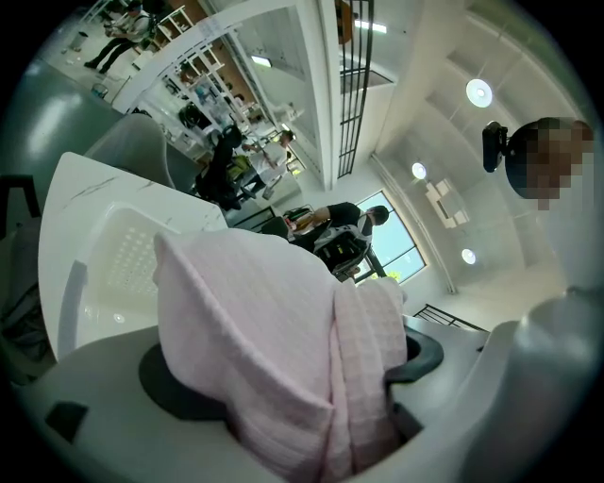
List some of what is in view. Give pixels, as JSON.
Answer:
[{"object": "basket", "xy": [109, 264]}, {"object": "pink cloth", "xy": [283, 350]}]

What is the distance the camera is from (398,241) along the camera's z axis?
5.054m

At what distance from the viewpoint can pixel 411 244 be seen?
4922 mm

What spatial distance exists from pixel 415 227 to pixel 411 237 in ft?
1.418

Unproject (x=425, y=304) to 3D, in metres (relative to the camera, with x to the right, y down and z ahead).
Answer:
(4.861, 2.432, 4.313)

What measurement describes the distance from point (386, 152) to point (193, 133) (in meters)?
6.306

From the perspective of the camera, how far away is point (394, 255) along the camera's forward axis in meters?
5.039

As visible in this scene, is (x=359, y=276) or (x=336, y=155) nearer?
(x=336, y=155)

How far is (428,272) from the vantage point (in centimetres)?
445.8

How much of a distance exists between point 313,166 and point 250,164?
429.1 centimetres

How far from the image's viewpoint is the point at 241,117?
1.779 meters

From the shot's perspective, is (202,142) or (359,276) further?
(359,276)

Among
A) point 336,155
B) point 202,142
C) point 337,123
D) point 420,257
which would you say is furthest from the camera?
point 420,257

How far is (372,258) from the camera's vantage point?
5099mm

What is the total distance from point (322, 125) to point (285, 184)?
9.631 ft

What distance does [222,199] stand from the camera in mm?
1524

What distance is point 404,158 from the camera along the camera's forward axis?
4.491 meters

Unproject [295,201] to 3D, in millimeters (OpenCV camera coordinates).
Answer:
(-228, -1673, 5651)
